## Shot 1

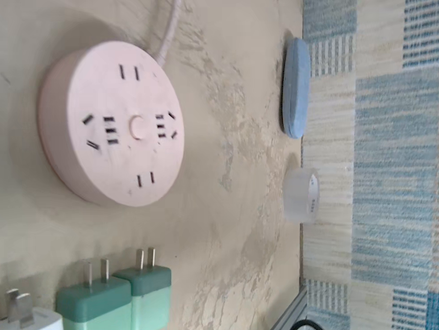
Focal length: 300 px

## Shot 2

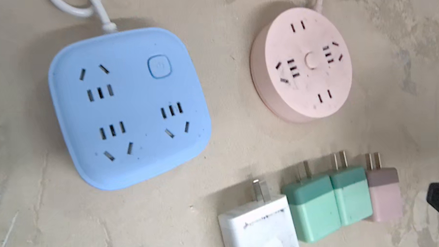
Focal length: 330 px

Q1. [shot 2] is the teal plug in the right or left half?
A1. right

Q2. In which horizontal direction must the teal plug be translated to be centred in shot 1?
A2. right

